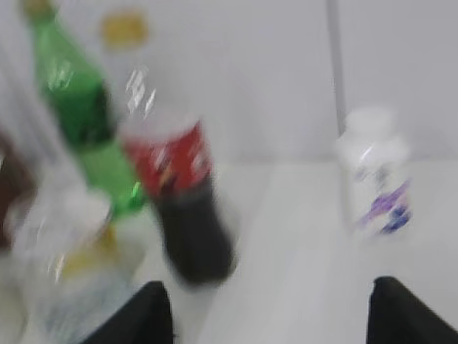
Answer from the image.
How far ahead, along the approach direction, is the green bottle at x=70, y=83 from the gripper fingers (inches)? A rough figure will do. Approximately 14 inches.
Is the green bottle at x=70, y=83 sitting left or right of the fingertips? Left.
